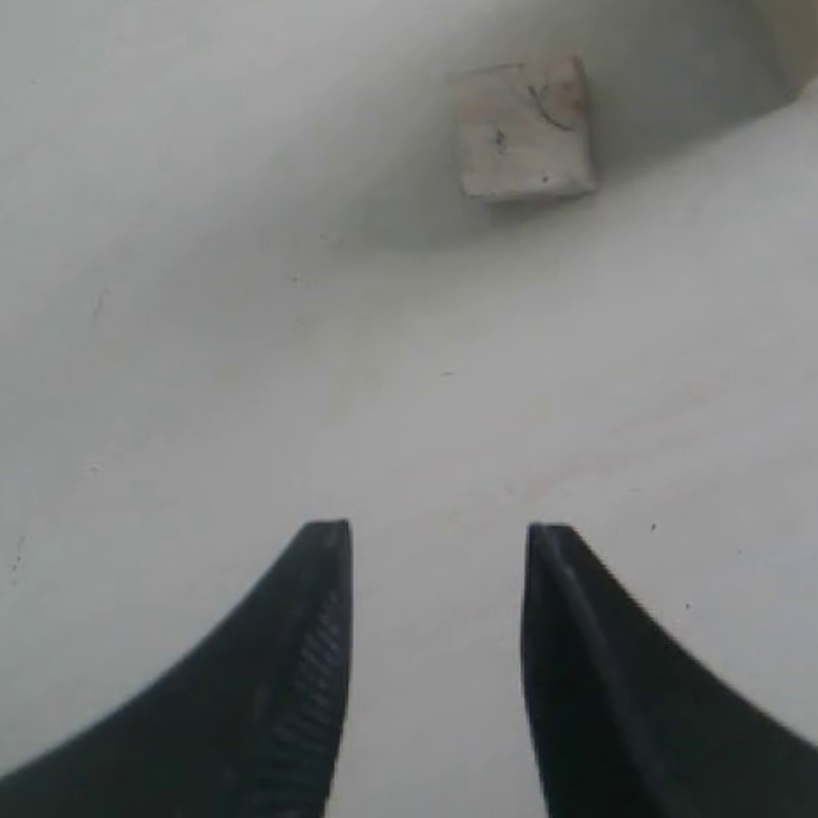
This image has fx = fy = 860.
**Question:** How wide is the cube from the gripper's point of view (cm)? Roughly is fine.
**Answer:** 4

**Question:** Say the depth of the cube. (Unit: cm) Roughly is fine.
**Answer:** 27

